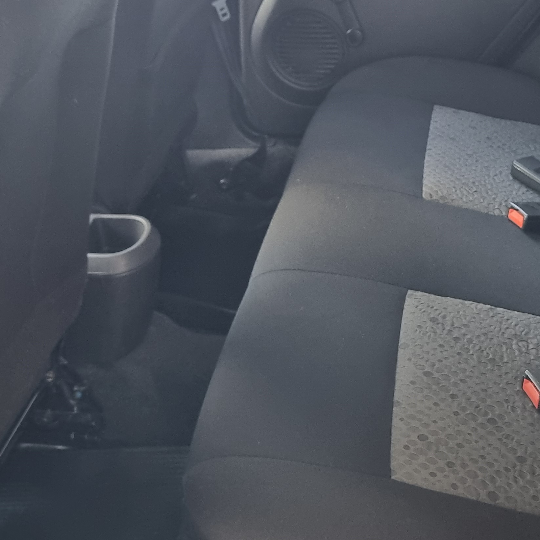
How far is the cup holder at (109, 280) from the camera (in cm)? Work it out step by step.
Edge pixels: (132, 214), (100, 364)
Physical span ≈ 26.1 cm
Span in the image = sqrt((132 - 100)^2 + (364 - 214)^2) = 153 px
Focal length ≈ 990 px
Depth = focal length * physical span / span in the image = 990 * 26.1 / 153 = 168.9 cm
